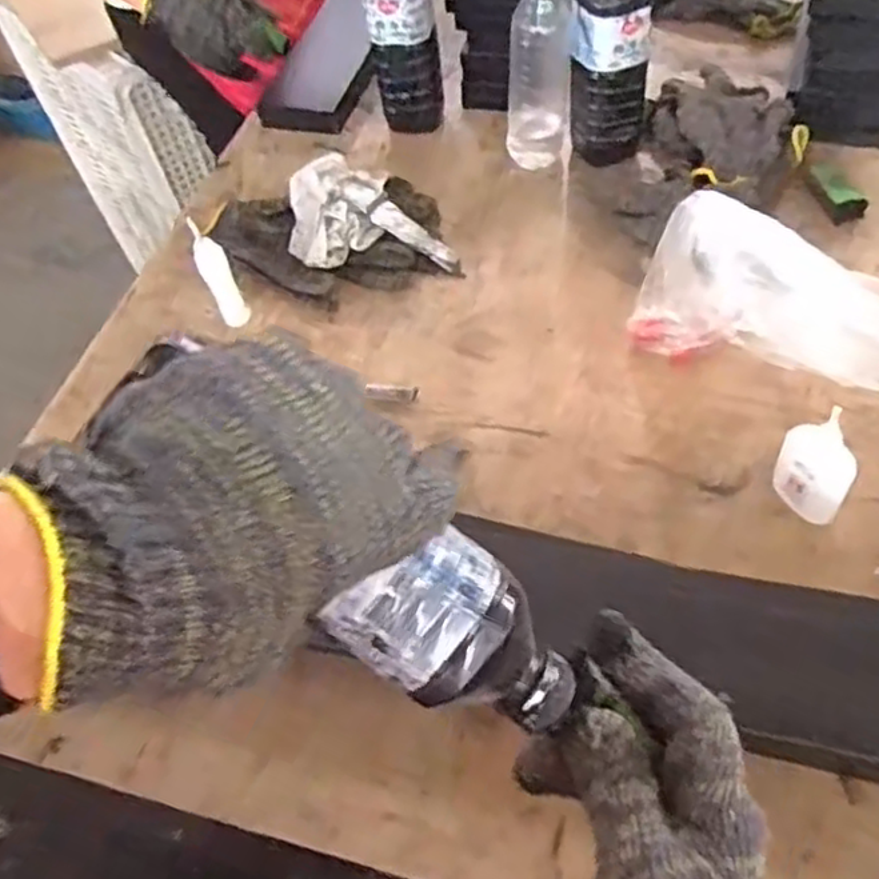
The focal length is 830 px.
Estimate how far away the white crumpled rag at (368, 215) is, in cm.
74.8
